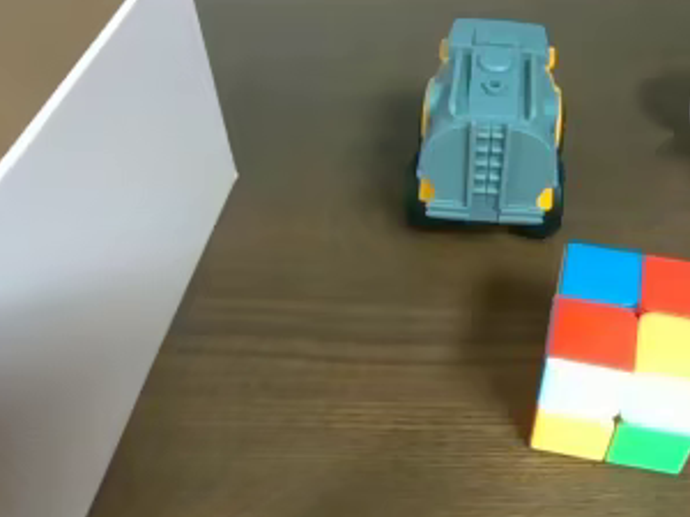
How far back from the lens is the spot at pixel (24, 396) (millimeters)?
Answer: 201 mm, roughly.
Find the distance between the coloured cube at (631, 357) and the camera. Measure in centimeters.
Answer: The coloured cube at (631, 357) sits about 19.8 cm away.
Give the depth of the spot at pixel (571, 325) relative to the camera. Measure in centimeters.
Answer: 20.7 cm, roughly.
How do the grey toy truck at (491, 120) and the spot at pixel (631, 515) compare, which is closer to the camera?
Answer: The spot at pixel (631, 515) is closest.
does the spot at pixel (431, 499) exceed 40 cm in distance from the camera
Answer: no
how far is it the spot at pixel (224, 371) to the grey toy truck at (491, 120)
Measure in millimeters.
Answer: It comes to 128 mm.
